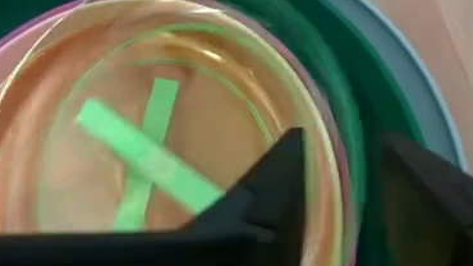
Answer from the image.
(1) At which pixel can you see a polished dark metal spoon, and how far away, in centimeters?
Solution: not visible
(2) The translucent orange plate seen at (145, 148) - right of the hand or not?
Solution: nope
